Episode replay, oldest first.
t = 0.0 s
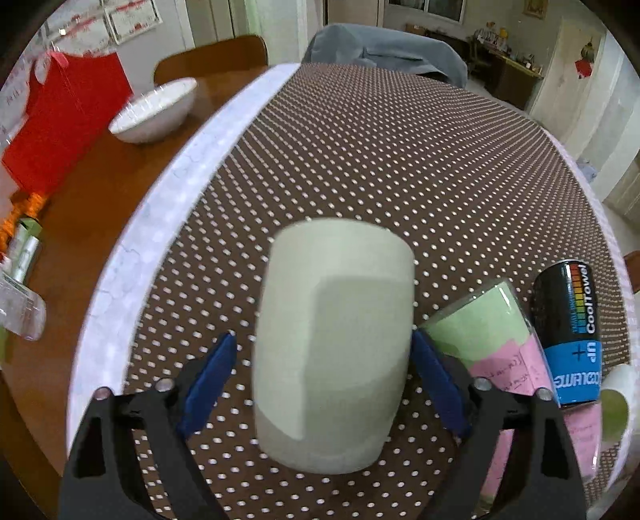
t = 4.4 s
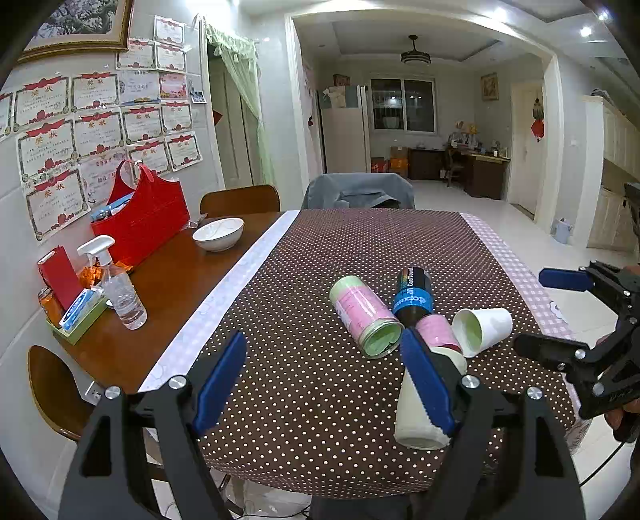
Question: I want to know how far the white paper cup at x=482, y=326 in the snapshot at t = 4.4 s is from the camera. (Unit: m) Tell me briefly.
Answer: About 0.273 m from the camera.

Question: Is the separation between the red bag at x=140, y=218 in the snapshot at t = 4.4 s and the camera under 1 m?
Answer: yep

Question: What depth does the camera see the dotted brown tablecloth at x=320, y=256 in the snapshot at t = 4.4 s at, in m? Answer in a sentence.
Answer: It's roughly 0.599 m from the lens.

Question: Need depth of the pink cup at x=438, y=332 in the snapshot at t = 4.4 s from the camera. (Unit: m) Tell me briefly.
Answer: Maybe 0.291 m.

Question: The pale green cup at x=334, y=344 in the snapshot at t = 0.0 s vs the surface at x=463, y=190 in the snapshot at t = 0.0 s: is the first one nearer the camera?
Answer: yep

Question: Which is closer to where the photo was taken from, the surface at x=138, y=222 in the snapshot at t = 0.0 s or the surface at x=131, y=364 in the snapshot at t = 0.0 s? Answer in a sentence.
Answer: Pretty sure it's the surface at x=131, y=364 in the snapshot at t = 0.0 s.

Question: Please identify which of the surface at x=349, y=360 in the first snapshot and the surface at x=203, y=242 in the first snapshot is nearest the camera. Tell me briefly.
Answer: Going with the surface at x=349, y=360 in the first snapshot.

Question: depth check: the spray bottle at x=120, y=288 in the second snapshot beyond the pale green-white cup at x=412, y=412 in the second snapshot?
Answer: yep

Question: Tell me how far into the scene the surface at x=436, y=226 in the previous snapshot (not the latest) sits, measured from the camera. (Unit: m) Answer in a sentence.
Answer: The surface at x=436, y=226 in the previous snapshot (not the latest) sits about 0.186 m away.

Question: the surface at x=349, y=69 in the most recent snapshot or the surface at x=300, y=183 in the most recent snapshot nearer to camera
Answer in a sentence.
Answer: The closer one is the surface at x=300, y=183 in the most recent snapshot.

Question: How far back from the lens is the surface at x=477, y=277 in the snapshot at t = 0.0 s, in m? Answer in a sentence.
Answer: I'd say 0.164 m.

